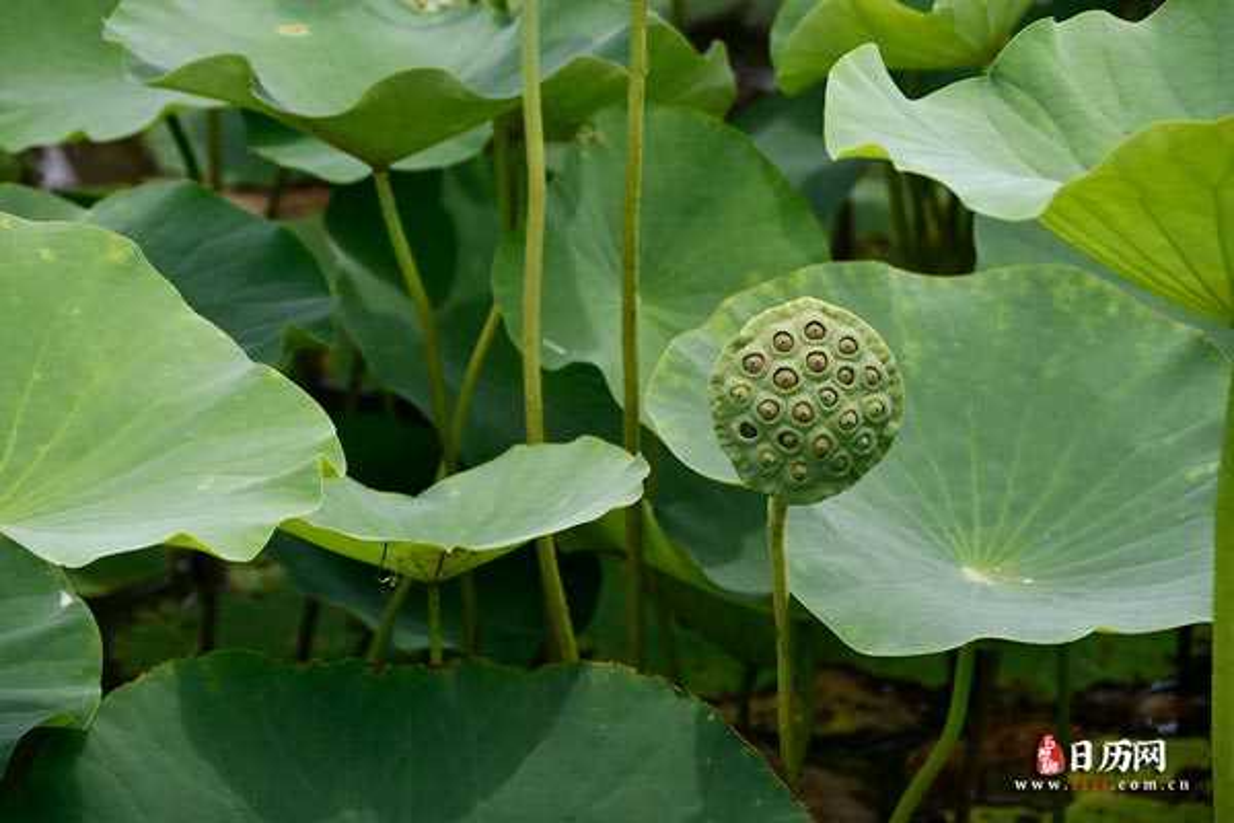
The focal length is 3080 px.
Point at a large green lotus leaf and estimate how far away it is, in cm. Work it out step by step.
Position in the image: (998, 461)
Edge pixels: (648, 412), (1212, 490)
Apparent size = √((1212 - 648)² + (490 - 412)²) = 569 px
Actual size ≈ 33.0 cm
Depth = focal length × actual size / apparent size = 3080 × 33.0 / 569 = 178.6 cm
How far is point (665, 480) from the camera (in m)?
2.056
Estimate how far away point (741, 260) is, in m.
2.094
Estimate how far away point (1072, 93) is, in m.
1.756
